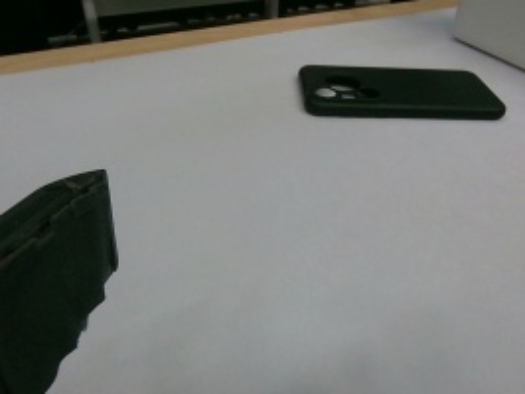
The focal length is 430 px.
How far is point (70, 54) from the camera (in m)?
0.442
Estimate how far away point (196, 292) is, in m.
0.196
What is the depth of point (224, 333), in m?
0.180
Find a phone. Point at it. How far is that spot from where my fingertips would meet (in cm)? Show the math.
Where the fingertips would meet: at (322, 181), depth ≈ 11.2 cm
Phone: at (352, 91), depth ≈ 35.0 cm
Forward = object depth - fingertip depth = 35.0 - 11.2 = 23.8 cm
Right of the fingertips ≈ 4.6 cm
Down from the fingertips ≈ -6.9 cm
Total distance = √(forward² + right² + down²) = √(23.8² + 4.6² + (-6.9)²) = 25.2 cm
